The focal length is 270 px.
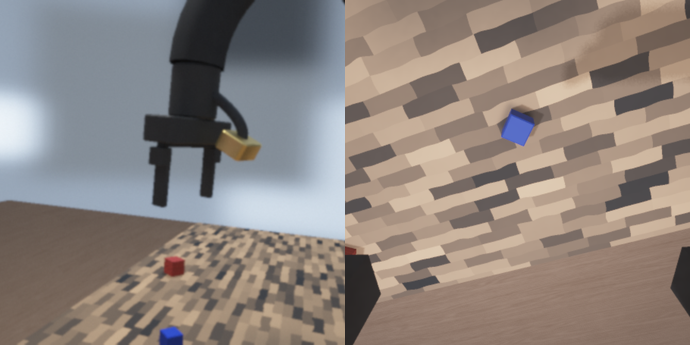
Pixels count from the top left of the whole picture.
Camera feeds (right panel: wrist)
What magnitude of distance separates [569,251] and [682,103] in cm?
22.2

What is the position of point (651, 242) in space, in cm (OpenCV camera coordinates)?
(70.1, 36.6, 141.8)

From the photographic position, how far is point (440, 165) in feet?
1.019

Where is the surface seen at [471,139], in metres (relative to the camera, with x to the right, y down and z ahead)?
(-0.051, -0.037, 0.297)

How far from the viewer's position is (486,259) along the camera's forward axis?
37.7 cm

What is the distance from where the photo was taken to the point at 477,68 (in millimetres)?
265

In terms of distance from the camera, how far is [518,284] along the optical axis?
61.31 inches

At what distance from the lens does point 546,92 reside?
276 mm

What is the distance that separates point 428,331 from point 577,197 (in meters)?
1.881

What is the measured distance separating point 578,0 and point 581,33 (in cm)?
2.6

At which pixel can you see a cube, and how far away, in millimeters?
(517, 127), 266 millimeters

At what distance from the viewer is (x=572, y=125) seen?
29.1 centimetres

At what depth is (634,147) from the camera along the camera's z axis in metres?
0.303

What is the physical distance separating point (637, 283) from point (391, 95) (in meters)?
1.680

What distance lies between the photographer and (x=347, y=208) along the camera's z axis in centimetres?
33.7
